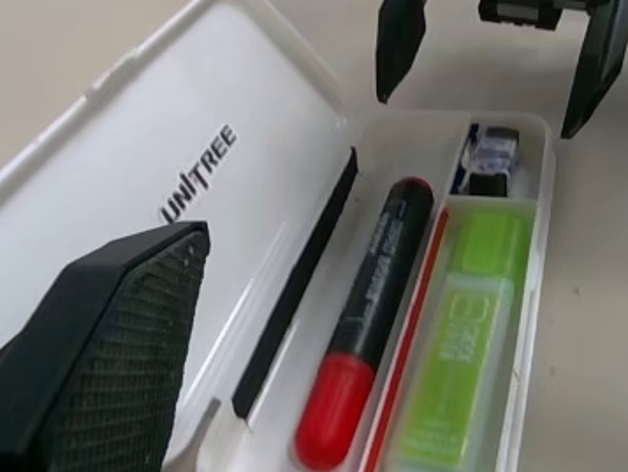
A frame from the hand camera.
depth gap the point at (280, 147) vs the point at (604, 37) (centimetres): 3.9
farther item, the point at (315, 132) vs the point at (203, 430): point at (315, 132)
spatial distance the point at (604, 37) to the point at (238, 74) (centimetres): 14.4
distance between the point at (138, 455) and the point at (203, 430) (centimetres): 15.4
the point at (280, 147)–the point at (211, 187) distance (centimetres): 4.5
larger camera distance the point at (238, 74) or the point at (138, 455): point at (238, 74)
